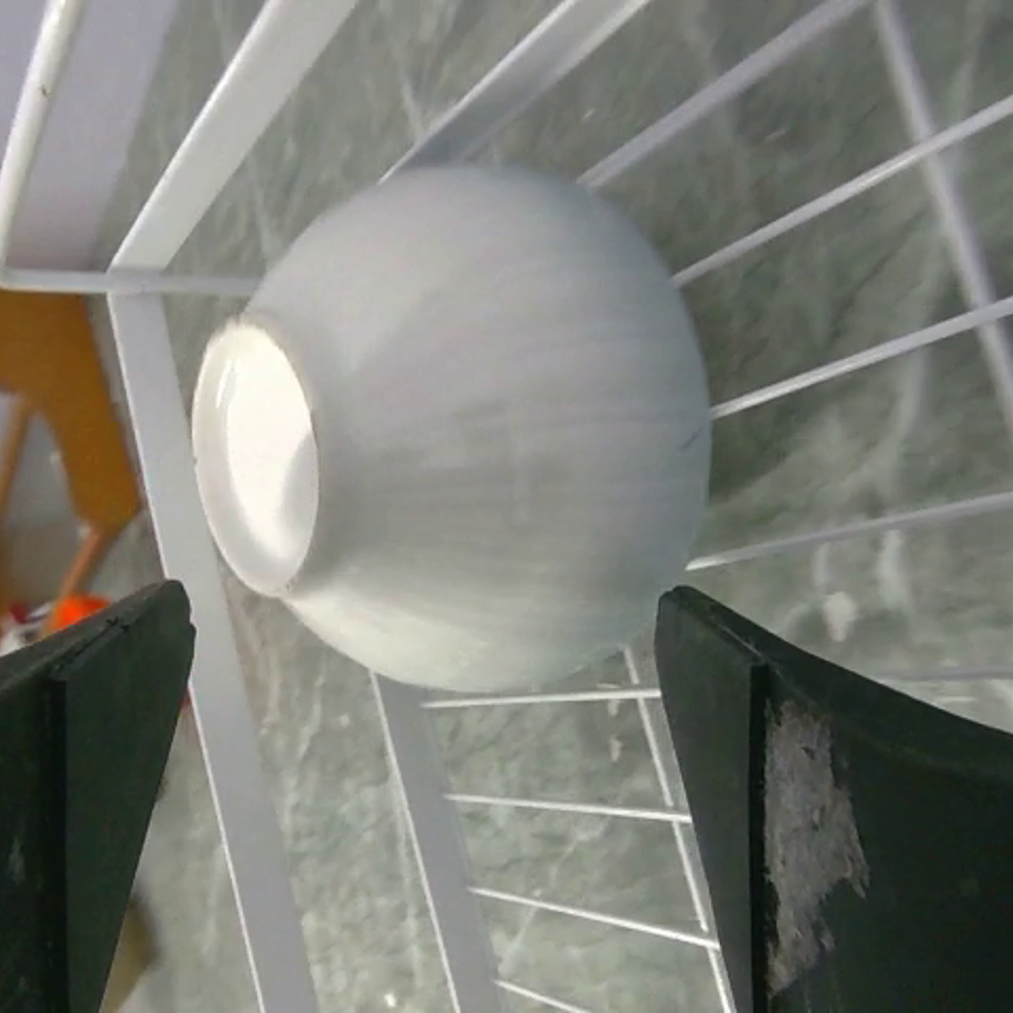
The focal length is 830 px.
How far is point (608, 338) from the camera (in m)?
0.141
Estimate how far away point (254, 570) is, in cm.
16.6
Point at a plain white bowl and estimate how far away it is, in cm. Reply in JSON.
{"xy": [461, 423], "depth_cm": 13.6}
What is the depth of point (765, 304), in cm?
19.3
